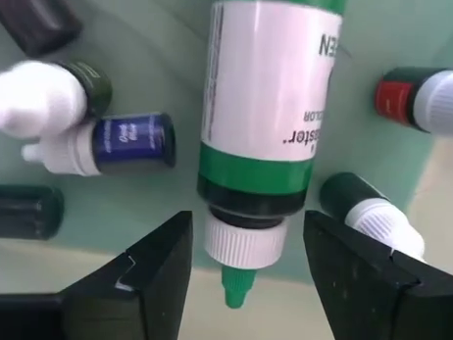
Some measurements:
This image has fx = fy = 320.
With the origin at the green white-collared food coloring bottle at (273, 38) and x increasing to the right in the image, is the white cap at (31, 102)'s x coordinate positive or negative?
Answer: negative
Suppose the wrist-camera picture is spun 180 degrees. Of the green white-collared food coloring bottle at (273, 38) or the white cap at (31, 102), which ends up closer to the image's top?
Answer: the white cap
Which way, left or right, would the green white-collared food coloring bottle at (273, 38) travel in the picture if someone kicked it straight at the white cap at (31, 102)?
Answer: left
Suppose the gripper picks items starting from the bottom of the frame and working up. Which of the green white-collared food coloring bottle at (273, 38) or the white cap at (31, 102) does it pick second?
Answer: the green white-collared food coloring bottle
